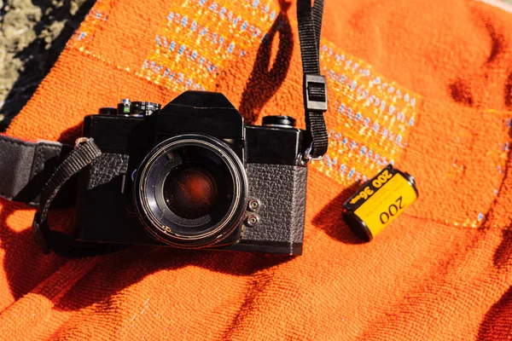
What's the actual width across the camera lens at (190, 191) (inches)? 2.6
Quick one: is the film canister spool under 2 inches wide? Yes.
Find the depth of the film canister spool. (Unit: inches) 20.4
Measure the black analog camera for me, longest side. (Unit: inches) 5.1
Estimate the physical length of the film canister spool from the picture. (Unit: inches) 2.0
